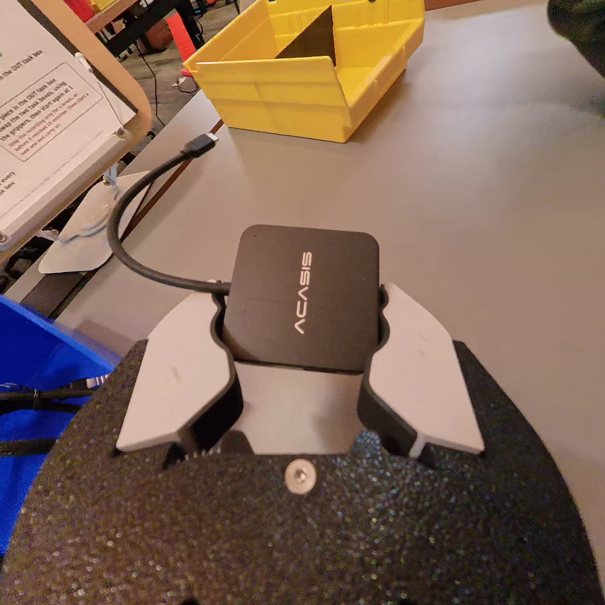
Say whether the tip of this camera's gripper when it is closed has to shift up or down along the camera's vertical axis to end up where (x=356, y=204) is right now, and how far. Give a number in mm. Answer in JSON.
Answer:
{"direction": "up", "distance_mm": 107}

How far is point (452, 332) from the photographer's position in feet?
0.683

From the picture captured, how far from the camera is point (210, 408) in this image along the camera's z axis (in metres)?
0.065

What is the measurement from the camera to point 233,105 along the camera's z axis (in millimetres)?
419

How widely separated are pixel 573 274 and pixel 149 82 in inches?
171.98

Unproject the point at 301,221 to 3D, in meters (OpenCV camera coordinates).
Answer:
(-0.002, -0.102, 0.317)

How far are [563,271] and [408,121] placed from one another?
0.268m

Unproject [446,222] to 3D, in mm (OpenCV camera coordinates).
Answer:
(146, -81, 257)

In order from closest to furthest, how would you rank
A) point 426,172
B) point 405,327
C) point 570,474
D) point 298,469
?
point 298,469, point 405,327, point 570,474, point 426,172

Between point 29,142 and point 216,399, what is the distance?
432 mm

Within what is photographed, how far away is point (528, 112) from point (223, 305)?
408mm

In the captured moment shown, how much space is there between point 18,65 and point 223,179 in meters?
0.240

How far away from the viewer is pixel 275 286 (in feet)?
0.338

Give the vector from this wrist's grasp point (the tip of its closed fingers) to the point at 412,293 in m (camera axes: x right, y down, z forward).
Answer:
(0.102, 0.002, 0.090)

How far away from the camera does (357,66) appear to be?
44.0 cm

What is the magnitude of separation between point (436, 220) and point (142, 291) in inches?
14.50

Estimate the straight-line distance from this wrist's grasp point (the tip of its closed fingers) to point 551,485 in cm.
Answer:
11.5

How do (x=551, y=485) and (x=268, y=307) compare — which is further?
(x=268, y=307)

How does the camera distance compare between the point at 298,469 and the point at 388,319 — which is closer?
the point at 298,469

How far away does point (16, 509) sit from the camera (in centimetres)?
24.4

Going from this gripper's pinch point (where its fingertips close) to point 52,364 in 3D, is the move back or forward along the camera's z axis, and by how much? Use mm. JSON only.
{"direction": "forward", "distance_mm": 179}

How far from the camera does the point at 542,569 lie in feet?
0.136

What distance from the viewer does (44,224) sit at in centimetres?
32.3

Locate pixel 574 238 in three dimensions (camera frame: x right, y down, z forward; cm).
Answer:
(23.0, -5.4, 21.5)

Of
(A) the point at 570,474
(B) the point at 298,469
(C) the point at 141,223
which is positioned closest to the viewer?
(B) the point at 298,469

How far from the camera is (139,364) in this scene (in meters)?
0.077
